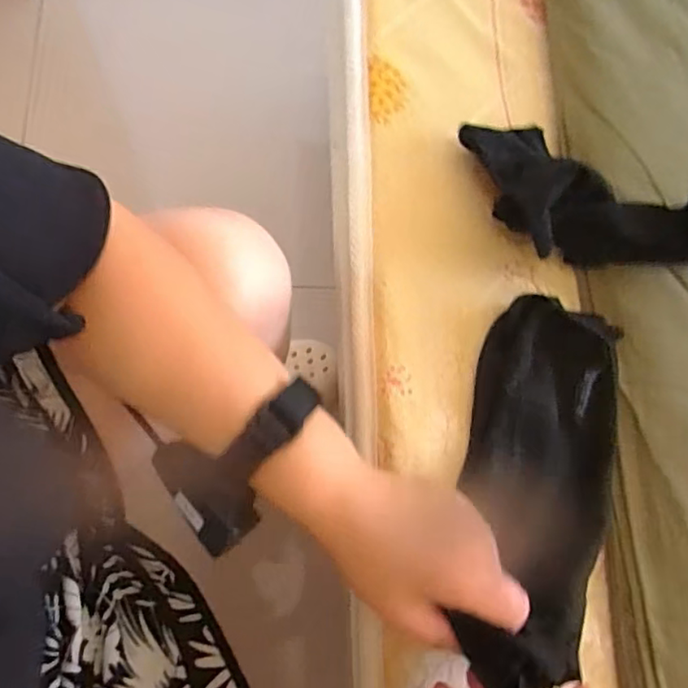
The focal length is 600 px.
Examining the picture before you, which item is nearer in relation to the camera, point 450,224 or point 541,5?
point 450,224

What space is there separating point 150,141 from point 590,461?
1.049m

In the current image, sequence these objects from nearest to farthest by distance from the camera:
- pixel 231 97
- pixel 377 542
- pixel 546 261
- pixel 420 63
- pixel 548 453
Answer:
pixel 377 542 < pixel 548 453 < pixel 546 261 < pixel 420 63 < pixel 231 97

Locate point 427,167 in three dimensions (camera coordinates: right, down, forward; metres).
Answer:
(0.068, -0.143, 0.492)

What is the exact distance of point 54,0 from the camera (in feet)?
3.558

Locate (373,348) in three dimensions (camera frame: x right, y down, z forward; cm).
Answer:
(2.2, 0.3, 44.0)

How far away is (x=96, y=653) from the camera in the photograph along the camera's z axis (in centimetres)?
39.2

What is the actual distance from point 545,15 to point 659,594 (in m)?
0.481

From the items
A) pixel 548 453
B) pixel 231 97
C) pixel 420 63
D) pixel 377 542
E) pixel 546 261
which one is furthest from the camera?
pixel 231 97

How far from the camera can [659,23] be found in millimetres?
528

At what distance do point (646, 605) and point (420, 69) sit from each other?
0.447 metres

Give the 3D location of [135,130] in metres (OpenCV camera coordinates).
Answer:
(-0.405, -0.414, 1.159)

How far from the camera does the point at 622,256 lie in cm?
45.5

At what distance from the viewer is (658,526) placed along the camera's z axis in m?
0.405

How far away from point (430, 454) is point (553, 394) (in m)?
0.095

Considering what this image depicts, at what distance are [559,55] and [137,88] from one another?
88.8cm

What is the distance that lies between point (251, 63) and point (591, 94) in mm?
847

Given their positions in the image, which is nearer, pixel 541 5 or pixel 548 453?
pixel 548 453

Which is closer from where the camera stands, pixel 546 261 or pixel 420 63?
pixel 546 261

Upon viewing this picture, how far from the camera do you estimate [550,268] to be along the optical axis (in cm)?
46.6

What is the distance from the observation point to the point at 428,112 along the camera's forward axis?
50.4cm

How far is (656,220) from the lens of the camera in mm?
435

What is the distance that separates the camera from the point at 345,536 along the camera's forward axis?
1.059ft
